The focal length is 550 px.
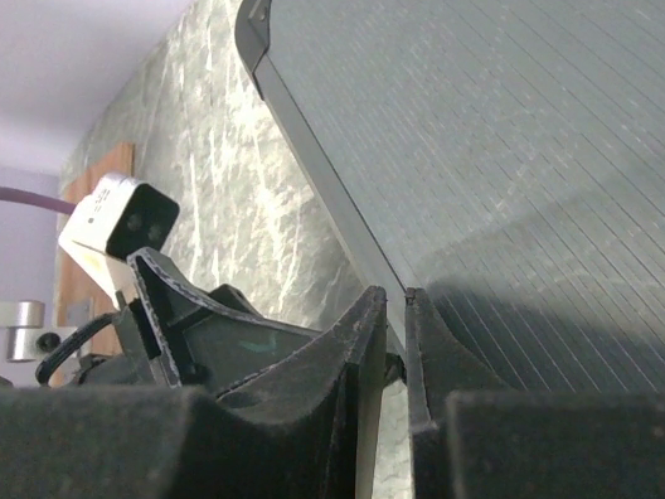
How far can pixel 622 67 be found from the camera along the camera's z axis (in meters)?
0.12

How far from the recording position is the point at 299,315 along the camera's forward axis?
376 millimetres

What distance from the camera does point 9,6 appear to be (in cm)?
57.7

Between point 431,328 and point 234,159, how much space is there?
384 millimetres

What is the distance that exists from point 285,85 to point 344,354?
15.3 cm

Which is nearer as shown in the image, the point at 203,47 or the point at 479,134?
the point at 479,134

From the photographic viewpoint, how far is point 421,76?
0.16 m

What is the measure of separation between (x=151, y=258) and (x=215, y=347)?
50mm

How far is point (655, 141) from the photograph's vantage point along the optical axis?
0.355 ft

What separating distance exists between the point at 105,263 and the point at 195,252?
0.728ft

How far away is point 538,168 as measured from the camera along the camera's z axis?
0.13m

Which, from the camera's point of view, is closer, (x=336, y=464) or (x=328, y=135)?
(x=336, y=464)

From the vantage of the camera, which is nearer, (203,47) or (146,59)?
(203,47)

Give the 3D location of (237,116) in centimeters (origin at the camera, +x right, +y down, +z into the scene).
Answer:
(-7.8, -11.2, 47.3)

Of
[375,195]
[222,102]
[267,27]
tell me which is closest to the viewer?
[375,195]

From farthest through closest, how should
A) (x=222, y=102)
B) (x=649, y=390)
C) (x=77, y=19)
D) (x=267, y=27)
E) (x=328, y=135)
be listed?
1. (x=77, y=19)
2. (x=222, y=102)
3. (x=267, y=27)
4. (x=328, y=135)
5. (x=649, y=390)

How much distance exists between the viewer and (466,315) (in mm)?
141

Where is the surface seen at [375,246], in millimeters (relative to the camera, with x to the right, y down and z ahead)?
(14, -1, 171)

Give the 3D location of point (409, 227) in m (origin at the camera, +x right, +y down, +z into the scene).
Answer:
(0.023, -0.007, 0.160)

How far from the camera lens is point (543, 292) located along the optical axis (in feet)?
0.41

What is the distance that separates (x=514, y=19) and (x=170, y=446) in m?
0.14

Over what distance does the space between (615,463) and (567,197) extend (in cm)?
10.5

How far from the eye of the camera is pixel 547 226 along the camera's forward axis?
0.13 meters
